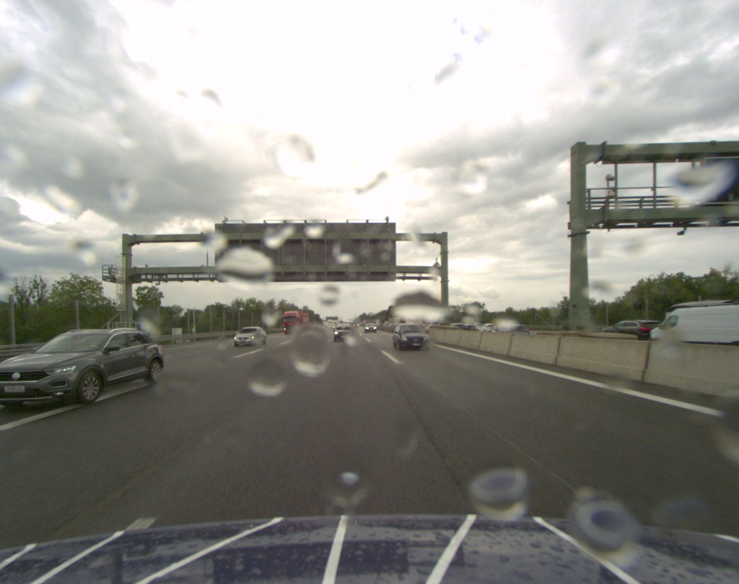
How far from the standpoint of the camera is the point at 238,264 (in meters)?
35.0

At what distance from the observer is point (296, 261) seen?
3532 cm

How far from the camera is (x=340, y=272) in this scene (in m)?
34.7

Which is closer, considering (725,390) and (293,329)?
(725,390)

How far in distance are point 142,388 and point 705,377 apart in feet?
41.2

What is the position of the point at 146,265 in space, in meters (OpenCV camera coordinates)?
(-21.10, -2.44, 34.28)

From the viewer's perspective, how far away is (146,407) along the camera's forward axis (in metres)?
7.37

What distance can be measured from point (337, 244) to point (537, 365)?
25.4 meters

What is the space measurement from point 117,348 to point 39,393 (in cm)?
234

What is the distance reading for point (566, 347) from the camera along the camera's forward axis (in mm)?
11869

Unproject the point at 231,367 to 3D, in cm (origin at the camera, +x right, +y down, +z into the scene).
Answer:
(-547, 296, 1414)

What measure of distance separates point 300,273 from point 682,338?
27433 millimetres

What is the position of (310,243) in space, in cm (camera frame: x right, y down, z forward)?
(-574, -447, 3559)

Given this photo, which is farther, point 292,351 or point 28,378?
point 292,351

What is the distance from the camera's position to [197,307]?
44892mm

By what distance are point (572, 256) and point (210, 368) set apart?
14.9m

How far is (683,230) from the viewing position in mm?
17566

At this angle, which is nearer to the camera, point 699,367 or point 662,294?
point 699,367

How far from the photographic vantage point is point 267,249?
35.3m

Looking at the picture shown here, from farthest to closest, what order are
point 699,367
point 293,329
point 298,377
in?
point 293,329 > point 298,377 > point 699,367

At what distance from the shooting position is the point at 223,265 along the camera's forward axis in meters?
34.5

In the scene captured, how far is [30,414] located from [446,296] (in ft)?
103

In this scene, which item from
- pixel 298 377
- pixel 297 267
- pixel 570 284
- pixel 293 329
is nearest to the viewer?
pixel 298 377
